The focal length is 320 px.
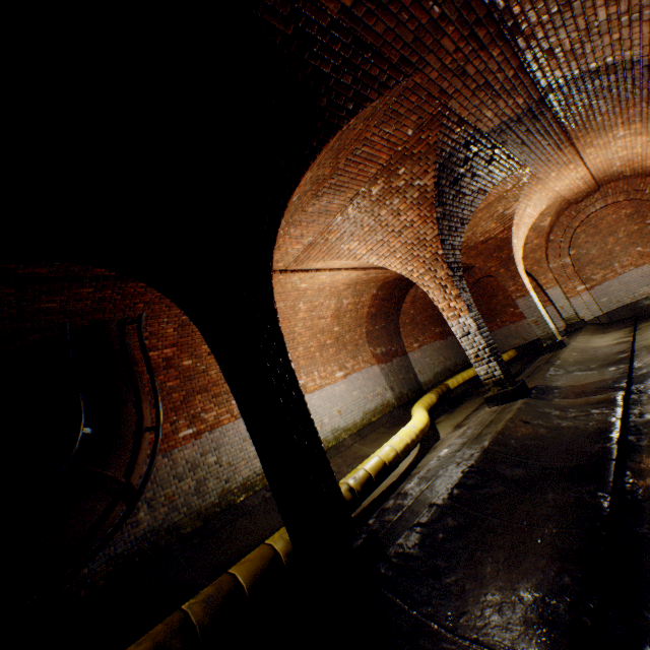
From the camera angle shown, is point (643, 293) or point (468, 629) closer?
point (468, 629)

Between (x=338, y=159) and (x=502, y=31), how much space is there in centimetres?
229

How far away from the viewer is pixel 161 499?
6250 mm

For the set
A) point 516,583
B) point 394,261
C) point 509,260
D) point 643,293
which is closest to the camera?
point 516,583

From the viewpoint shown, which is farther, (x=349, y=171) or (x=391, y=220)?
(x=391, y=220)

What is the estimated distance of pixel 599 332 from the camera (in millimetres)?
10797

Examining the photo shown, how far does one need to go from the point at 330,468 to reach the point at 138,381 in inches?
170

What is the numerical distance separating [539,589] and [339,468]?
6.37 metres

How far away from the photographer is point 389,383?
39.1 ft

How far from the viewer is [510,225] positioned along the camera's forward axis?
372 inches

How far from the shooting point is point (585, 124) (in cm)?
663

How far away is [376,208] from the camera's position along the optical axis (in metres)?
6.01

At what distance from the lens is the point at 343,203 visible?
18.8 feet

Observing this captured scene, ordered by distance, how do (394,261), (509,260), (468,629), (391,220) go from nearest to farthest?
(468,629)
(391,220)
(394,261)
(509,260)

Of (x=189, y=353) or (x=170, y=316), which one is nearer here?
(x=170, y=316)

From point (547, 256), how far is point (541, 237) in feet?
3.72

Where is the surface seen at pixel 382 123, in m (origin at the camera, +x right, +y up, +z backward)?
(0.76, 2.68, -4.31)

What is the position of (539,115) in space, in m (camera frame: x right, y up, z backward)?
(3.66, 3.57, -5.54)

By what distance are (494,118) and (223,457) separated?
819 cm

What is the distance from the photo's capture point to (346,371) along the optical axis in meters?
10.8

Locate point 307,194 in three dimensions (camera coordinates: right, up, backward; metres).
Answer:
(-0.27, 1.99, -4.95)

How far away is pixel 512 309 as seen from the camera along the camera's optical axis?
50.1 ft

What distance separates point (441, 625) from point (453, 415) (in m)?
8.02
